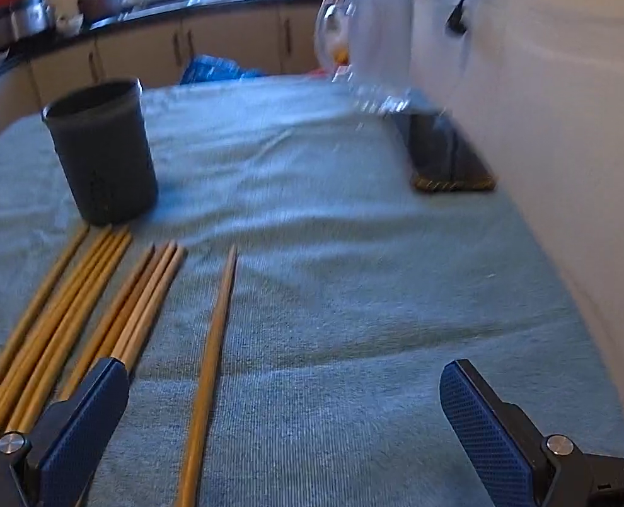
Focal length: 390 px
point (440,60) distance from lens: 0.71 meters
distance from the pale green towel located at (355,294) to point (348,106): 0.31 meters
larger camera distance point (431,412) or the pale green towel located at (355,294): the pale green towel located at (355,294)
range to point (348,106): 0.46 meters
3D dist point (545,90) to point (138,120): 0.46 meters
est. distance point (440,60) to point (527,251): 0.61 meters
which nearer point (545,90) vs point (527,251): point (527,251)
